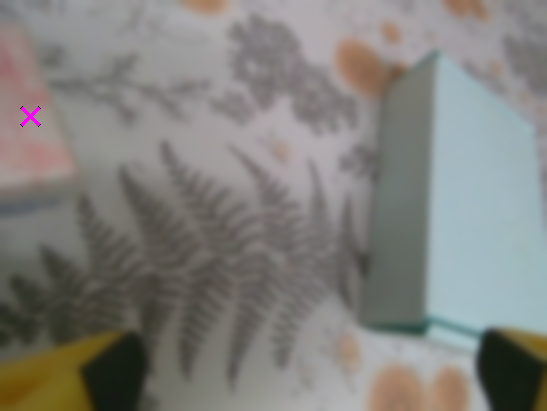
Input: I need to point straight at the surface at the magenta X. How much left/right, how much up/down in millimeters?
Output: left 79, then up 51
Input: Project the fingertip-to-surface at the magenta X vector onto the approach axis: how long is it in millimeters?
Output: 36
